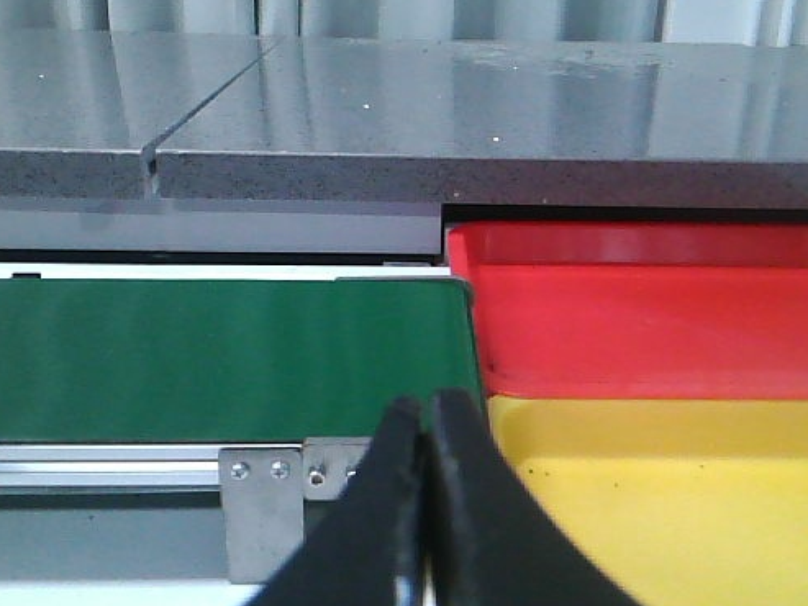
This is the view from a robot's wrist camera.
What's the horizontal offset of the green conveyor belt from the tool tip in this view? (Unit: inches)
7.7 in to the left.
What is the depth gap between the gripper fingertips and the green conveyor belt, along the approach direction only? (Unit: inches)
About 9.2 in.
How far does the TCP still need to travel forward to reach the level of the yellow tray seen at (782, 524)? (Unit: inches)
About 8.3 in.
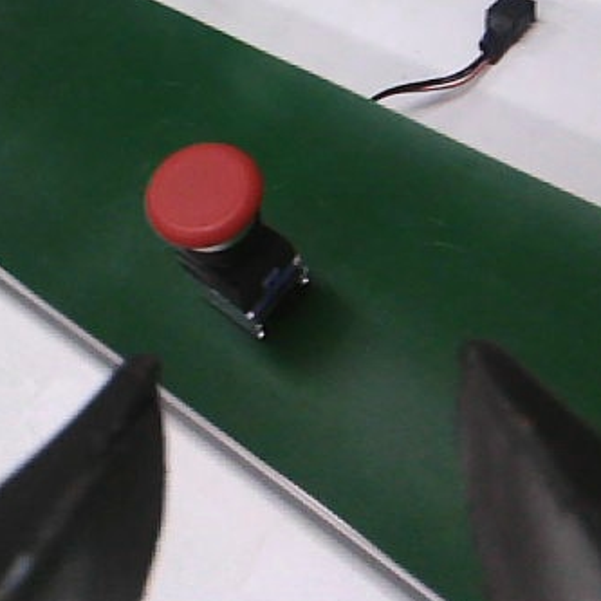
What's the horizontal offset of the red button from the tool tip in this view? (Unit: inches)
1.4 in to the left.
What is the depth gap between the gripper fingertips and the red button, along the approach direction only? (Unit: inches)
About 6.0 in.
How far does the TCP still need to travel forward to reach the level of the small black connector seen at (511, 15)? (Unit: inches)
About 14.4 in.
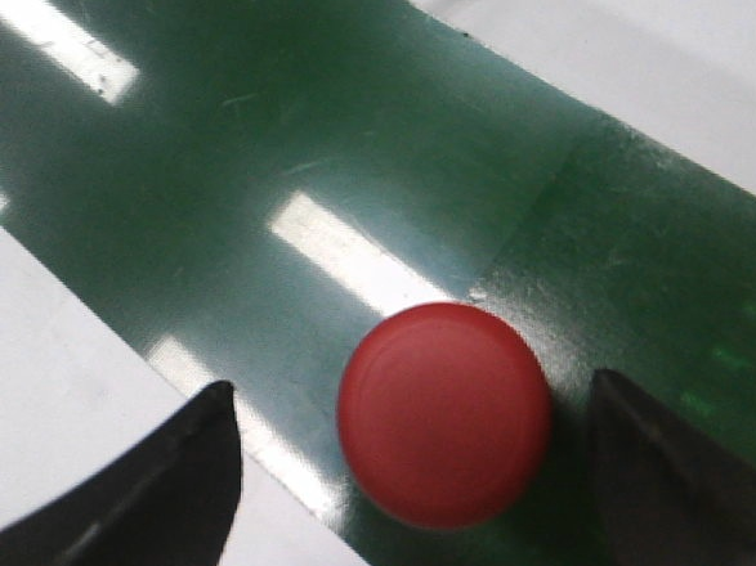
What is the depth gap between the gripper fingertips and the red button, along the approach direction only? (Unit: inches)
About 0.4 in.
